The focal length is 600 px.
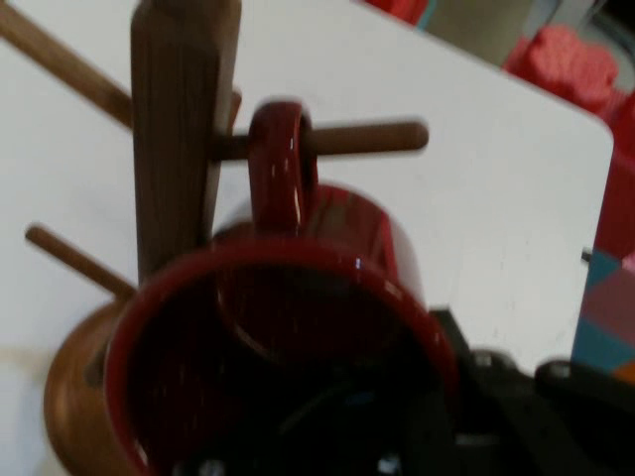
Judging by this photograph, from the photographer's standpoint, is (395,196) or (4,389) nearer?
(4,389)

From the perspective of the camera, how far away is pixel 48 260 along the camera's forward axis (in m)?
0.44

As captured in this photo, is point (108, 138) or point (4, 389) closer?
point (4, 389)

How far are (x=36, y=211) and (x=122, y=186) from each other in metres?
0.07

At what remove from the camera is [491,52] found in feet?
5.41

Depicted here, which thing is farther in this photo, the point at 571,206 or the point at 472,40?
the point at 472,40

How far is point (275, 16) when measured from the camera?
0.63m

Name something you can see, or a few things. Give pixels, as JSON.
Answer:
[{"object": "red mug", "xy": [298, 298]}]

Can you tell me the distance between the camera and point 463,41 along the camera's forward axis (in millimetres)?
1641

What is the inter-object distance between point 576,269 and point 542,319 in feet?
0.23

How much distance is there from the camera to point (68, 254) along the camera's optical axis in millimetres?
257

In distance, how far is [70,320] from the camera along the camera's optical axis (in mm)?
420

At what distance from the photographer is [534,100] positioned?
64.7 cm

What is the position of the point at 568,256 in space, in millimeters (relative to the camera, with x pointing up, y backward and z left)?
(-17, -545, -225)

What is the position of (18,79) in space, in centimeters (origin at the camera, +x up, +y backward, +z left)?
(13.4, -51.3, 25.4)

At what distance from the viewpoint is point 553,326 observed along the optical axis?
501mm

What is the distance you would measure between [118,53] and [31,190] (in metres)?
0.17

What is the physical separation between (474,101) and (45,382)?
47.4 centimetres
